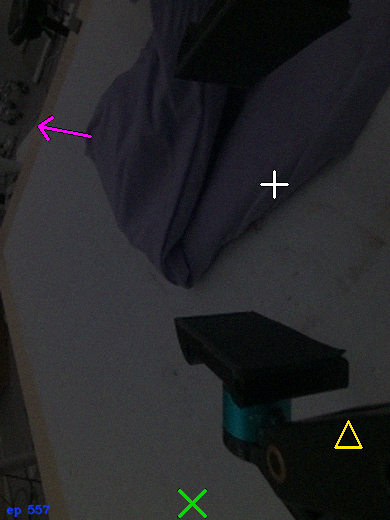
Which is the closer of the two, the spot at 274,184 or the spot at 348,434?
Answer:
spot at 348,434
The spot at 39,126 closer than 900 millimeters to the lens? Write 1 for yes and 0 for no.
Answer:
1
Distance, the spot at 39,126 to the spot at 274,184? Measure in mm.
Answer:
501
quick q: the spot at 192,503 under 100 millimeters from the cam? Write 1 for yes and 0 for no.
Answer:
0
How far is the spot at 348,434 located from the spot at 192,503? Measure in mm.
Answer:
225
